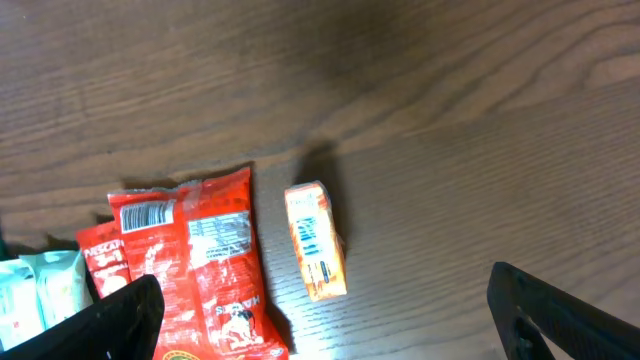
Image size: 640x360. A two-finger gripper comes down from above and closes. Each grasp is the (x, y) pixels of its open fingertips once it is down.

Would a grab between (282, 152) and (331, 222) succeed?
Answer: No

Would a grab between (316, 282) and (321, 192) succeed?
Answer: No

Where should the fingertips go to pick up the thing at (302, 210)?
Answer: [[282, 241], [351, 227]]

